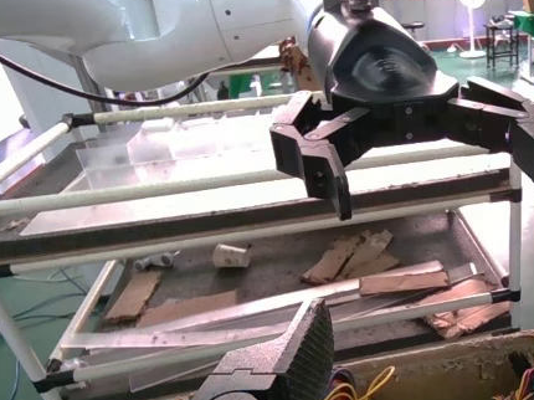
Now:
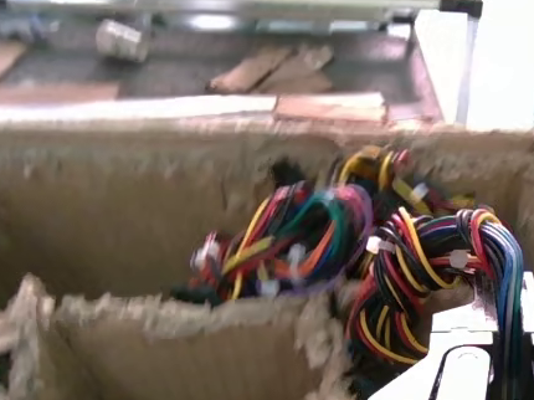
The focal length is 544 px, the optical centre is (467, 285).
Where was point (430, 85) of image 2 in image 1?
[476, 246]
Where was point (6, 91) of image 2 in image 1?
[156, 310]
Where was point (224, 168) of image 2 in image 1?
[482, 360]
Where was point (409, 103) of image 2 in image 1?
[462, 265]
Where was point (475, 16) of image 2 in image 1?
[516, 201]
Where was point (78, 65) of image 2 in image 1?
[201, 279]
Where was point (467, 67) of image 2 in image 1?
[515, 236]
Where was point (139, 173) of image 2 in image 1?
[443, 370]
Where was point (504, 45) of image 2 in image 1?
hidden
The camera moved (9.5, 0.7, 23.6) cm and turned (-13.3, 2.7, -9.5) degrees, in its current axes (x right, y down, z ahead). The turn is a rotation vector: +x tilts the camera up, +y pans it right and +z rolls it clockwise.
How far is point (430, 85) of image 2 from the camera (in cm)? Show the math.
In image 1: (476, 246)
Lens distortion: small
Without the rotation = (476, 246) rotated by (13.3, -2.7, 9.5) degrees = (468, 115)
Shift in x = 468 - 430 = 38 px
Pixels from centre = 468 - 467 = 1 px
Depth = (focal length · move right - pixels from centre · move ahead) / shift = (544 · 9.5 - 1 · 23.6) / 38 = (5168 - 23.6) / 38 = 5144.4 / 38 = 135.4 cm
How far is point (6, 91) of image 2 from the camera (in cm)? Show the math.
In image 1: (156, 310)
Lens distortion: too large to triangulate
Depth by eye ≈ 113.2 cm
